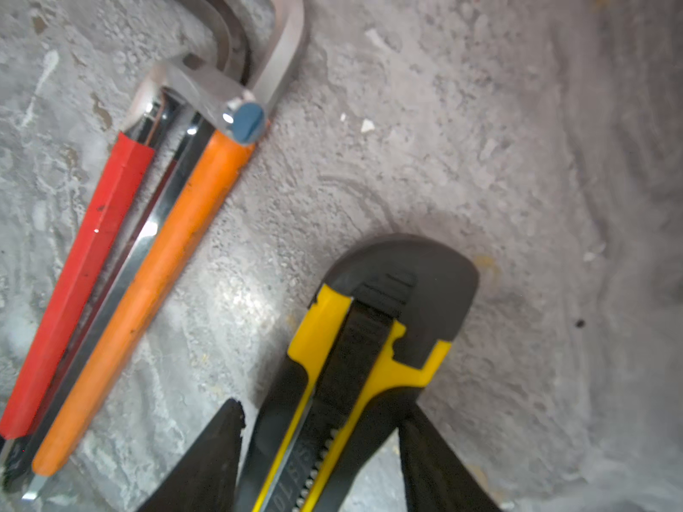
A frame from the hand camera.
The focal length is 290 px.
[request] What distance separates point (62, 174) from the yellow-and-black knife at (370, 336)? Report lengths in inches.
[reply] 4.7 in
[request] Any idea how far point (0, 328) is from point (620, 417)? Report lengths in inches.
[reply] 9.0 in
[request] For the yellow-and-black knife at (370, 336) and point (0, 328), whose distance to the camera is larger?
[reply] point (0, 328)
[request] At what distance from the camera does point (627, 400) appear? Report lengths in inches.
[reply] 3.7 in
[request] How far do you reckon point (627, 400) is from point (222, 359)? Report lengths in inches.
[reply] 5.1 in
[request] what is distance of point (175, 222) to the camera
Report lengths in inches.
[reply] 3.3 in
